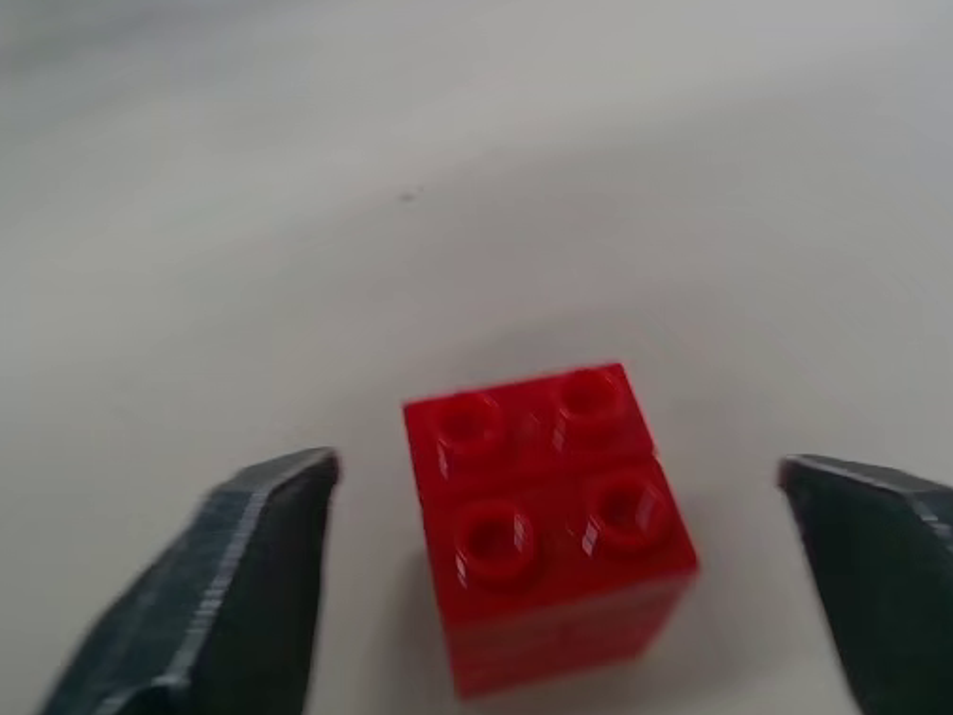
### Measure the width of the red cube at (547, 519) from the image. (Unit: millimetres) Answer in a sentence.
To fit around the red cube at (547, 519), the fingers should spread 32 millimetres.

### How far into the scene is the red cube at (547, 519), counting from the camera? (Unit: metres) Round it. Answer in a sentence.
The red cube at (547, 519) appears at a camera distance of 0.10 metres.

